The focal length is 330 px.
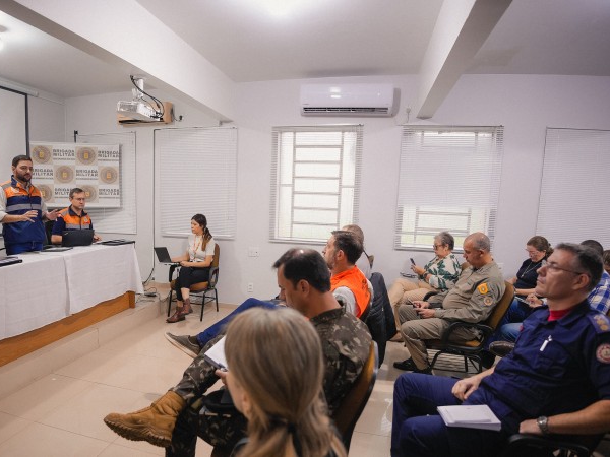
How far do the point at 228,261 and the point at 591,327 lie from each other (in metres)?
3.75

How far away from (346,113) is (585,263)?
2.97 m

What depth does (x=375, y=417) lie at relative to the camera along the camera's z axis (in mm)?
2350

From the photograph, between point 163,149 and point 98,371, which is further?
point 163,149

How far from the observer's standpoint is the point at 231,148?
4328 mm

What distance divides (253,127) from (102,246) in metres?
2.32

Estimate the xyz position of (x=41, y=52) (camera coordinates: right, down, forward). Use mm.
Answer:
(-2755, -1843, 3158)

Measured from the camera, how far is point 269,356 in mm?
666

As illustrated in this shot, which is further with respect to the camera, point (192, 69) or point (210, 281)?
point (210, 281)

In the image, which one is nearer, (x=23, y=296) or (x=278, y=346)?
(x=278, y=346)

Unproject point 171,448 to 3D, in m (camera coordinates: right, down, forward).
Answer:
(-0.60, 0.98, 1.41)

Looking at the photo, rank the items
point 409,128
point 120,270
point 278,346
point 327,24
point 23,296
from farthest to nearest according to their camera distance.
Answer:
point 409,128, point 120,270, point 327,24, point 23,296, point 278,346

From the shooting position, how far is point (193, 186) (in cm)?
446

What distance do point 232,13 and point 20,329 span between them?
9.66 ft

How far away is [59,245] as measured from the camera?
11.0 ft

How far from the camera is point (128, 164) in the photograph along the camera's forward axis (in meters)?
4.62

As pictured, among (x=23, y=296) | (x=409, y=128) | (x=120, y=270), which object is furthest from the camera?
(x=409, y=128)

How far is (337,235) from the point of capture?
83.5 inches

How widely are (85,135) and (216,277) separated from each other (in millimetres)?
3139

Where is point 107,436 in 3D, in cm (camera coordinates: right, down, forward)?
(-120, 126, 189)

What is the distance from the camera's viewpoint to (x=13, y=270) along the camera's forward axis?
2.22 m

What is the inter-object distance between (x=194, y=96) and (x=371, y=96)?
1.96 metres

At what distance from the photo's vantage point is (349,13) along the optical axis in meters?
2.67
